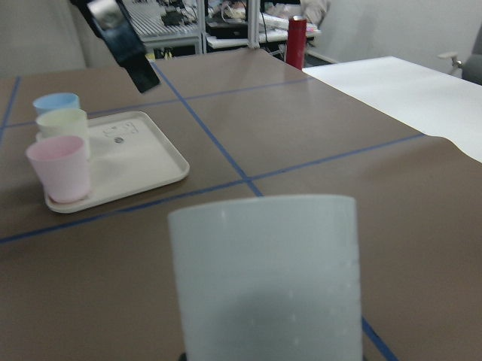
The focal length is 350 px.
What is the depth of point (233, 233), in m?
0.110
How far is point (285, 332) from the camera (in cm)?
10.9
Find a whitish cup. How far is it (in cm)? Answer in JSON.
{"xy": [266, 268], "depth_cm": 10.8}
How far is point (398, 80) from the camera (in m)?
1.303
